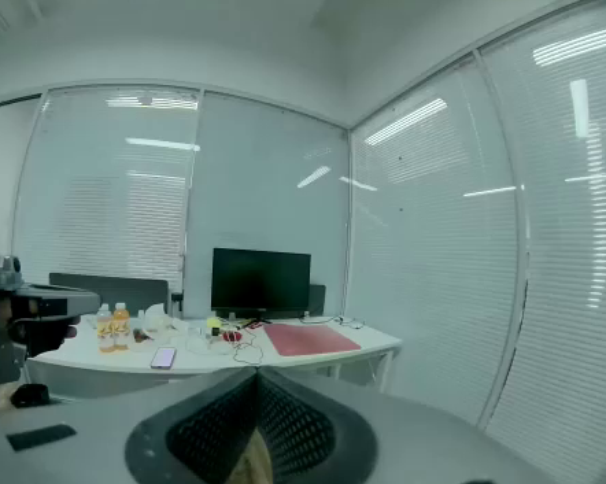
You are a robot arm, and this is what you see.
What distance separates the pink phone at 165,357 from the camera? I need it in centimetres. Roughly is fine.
The camera is 60 cm from the pink phone at 165,357.

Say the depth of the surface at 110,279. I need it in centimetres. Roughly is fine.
Somewhere near 87 cm.

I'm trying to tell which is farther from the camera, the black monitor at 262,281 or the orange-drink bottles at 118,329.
the black monitor

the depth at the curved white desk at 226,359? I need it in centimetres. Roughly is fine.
About 71 cm from the camera.

